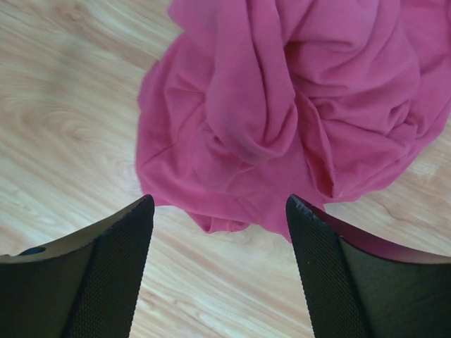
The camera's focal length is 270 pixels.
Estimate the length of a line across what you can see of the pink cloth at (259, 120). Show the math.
Actual size ≈ 22.9 cm
Edge pixels: (139, 120), (446, 120)
Apparent size = 446 − 139 = 307 px
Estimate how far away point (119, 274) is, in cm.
10.0
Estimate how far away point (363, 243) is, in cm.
8.4
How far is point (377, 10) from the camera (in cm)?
14.5
